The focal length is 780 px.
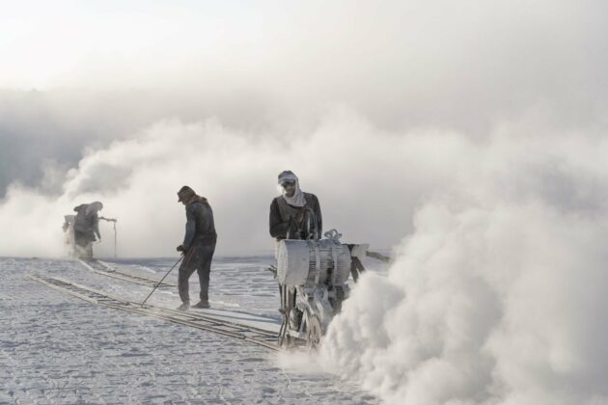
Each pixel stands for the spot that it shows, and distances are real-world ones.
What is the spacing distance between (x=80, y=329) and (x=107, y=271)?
1258 centimetres

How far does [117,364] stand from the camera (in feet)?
24.5

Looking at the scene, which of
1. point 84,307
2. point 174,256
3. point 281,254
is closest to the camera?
point 281,254

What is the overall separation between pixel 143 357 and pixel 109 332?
78.4 inches

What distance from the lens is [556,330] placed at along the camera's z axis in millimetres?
4602

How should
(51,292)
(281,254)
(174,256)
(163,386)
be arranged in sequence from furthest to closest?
(174,256), (51,292), (281,254), (163,386)

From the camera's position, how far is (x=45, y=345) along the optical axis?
863cm

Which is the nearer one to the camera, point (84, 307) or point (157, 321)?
point (157, 321)

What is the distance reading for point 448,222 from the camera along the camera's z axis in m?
5.93

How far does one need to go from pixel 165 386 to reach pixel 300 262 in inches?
72.1

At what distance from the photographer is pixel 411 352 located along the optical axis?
5.87m

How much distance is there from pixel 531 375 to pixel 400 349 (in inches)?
56.2

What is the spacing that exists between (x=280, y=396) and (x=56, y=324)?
5424 millimetres

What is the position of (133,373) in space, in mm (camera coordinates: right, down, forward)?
(-1529, 1538, 6984)

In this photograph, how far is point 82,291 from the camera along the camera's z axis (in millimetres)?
15469

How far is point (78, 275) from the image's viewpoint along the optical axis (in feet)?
67.5

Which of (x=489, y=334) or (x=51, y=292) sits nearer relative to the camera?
(x=489, y=334)

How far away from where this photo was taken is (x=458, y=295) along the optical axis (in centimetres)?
551

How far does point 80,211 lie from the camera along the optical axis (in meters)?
29.8

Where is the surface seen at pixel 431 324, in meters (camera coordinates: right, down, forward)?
(0.95, 0.91, 5.79)

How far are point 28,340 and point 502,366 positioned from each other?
605 cm

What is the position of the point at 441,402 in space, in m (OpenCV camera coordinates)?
(0.95, 1.38, 5.36)
